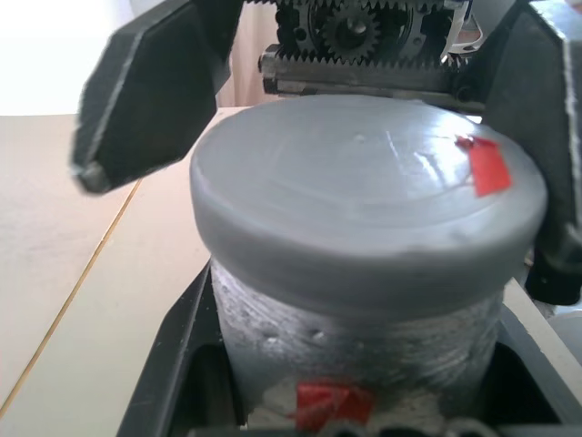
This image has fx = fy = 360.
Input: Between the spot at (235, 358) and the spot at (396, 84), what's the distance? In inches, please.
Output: They're about 3.3 in apart.
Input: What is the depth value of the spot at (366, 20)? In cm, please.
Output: I'd say 9.7 cm.
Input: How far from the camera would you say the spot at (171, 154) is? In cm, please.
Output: Its depth is about 7.3 cm.
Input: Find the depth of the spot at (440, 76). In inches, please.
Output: Approximately 3.9 in.
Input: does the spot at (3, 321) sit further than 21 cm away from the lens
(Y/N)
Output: Y.
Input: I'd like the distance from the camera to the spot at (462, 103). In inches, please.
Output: Depth: 3.8 in.
